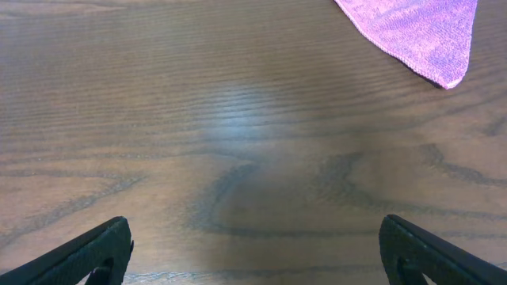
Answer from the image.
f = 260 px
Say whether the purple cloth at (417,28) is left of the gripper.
no
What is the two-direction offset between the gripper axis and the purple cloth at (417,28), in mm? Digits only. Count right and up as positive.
[145, 68]
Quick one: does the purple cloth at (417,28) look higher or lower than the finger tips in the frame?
higher
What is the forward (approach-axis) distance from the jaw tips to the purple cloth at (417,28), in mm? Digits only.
173
